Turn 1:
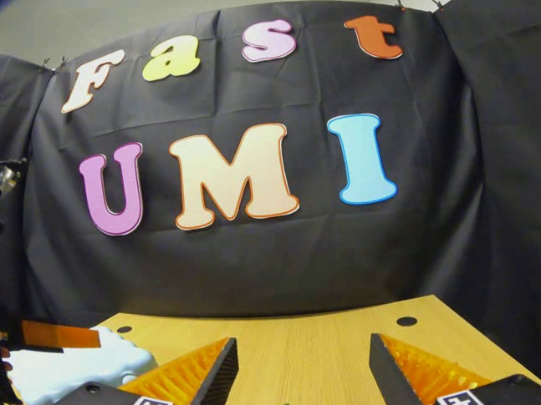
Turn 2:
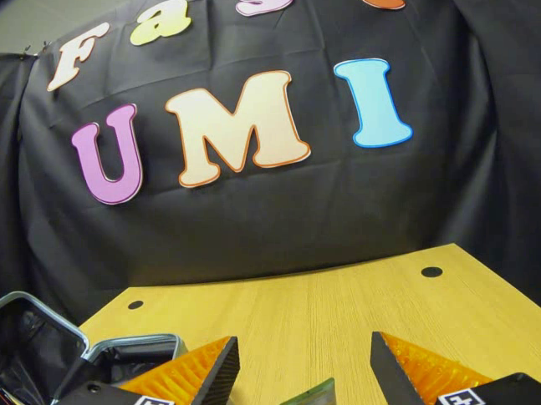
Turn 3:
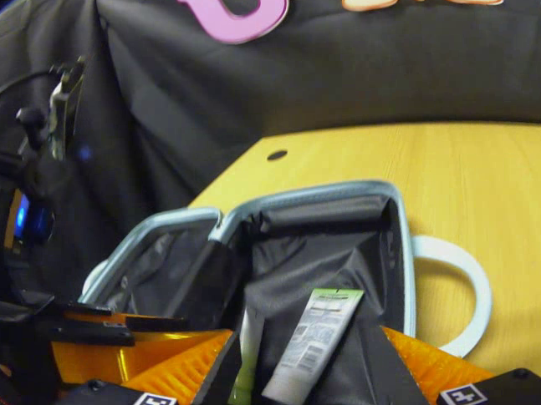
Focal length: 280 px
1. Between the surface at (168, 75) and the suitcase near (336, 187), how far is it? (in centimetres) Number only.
71.0
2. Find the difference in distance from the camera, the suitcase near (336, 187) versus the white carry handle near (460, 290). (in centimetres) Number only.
11.2
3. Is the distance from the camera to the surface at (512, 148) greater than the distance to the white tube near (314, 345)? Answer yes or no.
yes
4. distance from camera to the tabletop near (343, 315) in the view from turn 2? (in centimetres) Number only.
50.5
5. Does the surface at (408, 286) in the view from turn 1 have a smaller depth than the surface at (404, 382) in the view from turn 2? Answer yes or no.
no
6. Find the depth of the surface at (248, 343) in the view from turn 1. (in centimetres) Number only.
61.1
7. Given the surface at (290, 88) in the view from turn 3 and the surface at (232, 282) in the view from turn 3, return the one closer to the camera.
surface at (232, 282) in the view from turn 3
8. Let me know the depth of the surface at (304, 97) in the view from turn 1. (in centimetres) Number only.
76.7
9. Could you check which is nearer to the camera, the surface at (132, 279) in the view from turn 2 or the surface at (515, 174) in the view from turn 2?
surface at (515, 174) in the view from turn 2
